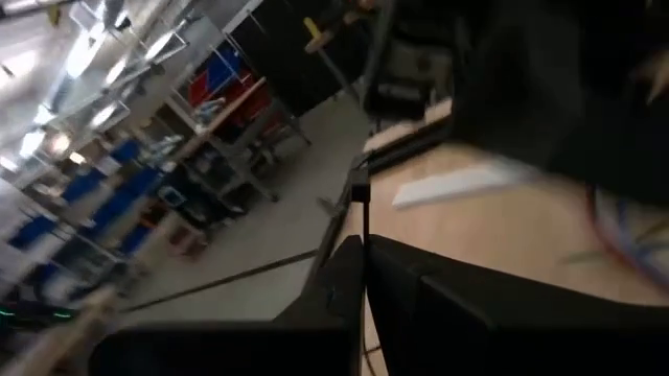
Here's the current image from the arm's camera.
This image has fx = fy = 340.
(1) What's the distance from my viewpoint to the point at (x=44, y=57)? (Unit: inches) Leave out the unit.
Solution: 152.7
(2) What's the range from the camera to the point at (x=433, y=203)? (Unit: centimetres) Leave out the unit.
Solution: 52.1
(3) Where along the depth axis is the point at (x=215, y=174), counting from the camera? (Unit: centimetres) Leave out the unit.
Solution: 381.1
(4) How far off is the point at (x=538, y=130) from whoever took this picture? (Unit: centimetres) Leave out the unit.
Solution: 12.0
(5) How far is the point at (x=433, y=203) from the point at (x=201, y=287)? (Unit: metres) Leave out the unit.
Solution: 3.038
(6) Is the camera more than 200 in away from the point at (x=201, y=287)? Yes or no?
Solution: no
